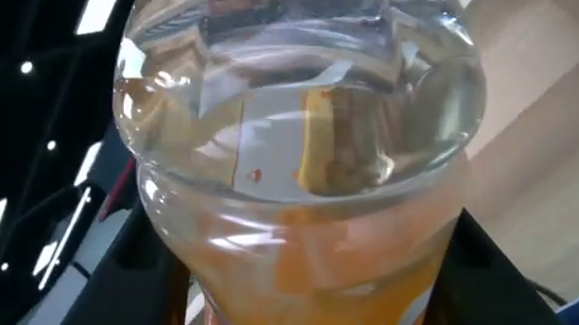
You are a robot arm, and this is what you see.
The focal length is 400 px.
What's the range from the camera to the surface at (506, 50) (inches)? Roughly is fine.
18 inches
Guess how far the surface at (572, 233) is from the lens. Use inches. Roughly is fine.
14 inches
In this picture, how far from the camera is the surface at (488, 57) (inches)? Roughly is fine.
19 inches
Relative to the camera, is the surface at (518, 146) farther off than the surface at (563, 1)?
yes
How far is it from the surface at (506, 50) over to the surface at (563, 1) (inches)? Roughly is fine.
3 inches
